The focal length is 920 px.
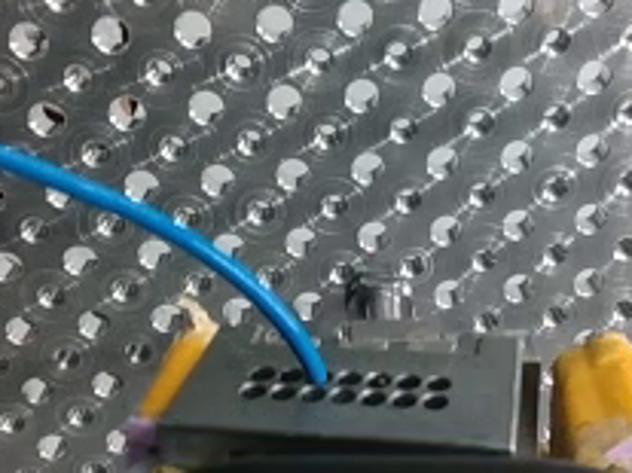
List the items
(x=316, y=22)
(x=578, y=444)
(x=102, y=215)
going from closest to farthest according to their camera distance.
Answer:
(x=578, y=444) → (x=316, y=22) → (x=102, y=215)

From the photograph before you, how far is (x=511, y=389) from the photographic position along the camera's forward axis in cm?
10.8

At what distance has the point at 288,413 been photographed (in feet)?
0.358

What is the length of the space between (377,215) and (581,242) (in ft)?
0.191

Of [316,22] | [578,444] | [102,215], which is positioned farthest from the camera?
[102,215]

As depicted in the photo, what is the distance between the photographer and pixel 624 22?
0.227m

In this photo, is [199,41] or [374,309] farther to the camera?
[374,309]

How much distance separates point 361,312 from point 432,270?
0.078 ft

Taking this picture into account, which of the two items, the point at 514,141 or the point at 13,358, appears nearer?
the point at 514,141

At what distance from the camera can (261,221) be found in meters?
0.252

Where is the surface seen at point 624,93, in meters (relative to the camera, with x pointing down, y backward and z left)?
(-0.038, -0.235, -0.081)

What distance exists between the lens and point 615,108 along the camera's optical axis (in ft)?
0.776

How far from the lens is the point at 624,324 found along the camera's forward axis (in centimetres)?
26.4

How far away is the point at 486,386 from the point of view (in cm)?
10.9

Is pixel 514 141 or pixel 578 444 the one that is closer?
pixel 578 444

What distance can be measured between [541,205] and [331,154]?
2.36 inches

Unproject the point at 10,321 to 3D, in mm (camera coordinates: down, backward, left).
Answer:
(24, -267, 85)

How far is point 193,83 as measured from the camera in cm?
23.7

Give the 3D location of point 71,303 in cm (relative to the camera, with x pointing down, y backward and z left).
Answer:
(1.9, -26.4, 6.8)

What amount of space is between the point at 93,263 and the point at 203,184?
3.9cm

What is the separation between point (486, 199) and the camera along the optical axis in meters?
0.248

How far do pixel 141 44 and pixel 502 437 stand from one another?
0.533 feet

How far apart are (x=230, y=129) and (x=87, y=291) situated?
6.3cm
